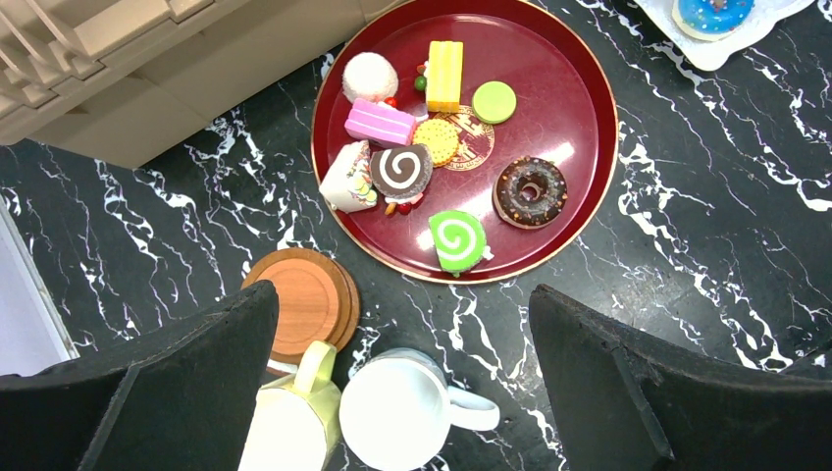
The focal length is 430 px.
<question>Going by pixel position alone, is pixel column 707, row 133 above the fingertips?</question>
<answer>Yes.</answer>
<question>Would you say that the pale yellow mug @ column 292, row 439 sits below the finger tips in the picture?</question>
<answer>Yes.</answer>
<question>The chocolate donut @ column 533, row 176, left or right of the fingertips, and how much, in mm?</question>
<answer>Close to 120 mm to the right.</answer>
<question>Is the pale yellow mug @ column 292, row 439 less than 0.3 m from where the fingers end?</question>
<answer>Yes</answer>
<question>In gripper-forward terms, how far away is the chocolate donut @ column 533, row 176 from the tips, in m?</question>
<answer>About 0.219 m, forward only.</answer>
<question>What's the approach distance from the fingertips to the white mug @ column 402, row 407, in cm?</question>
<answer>3.2 cm forward.</answer>
